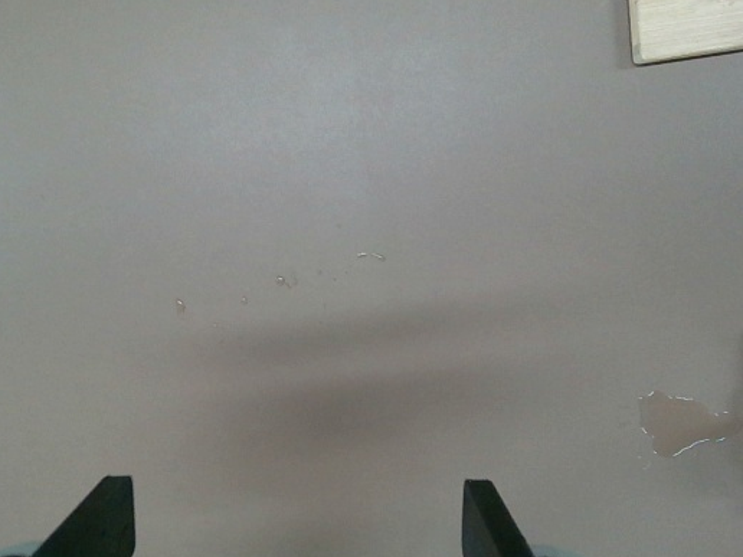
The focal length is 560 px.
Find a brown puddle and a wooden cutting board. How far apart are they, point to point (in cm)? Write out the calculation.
Brown puddle: at (678, 425), depth ~ 55.3 cm
Wooden cutting board: at (684, 12), depth ~ 49.2 cm
Offset across the image ~ 38.5 cm
Depth offset = 55.3 - 49.2 = 6.1 cm
Distance = sqrt(offset across the image**2 + depth offset**2) = sqrt(38.5**2 + 6.1**2) = 39.0 cm
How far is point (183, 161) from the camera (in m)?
0.531
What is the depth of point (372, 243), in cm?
53.7
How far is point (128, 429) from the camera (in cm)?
57.3
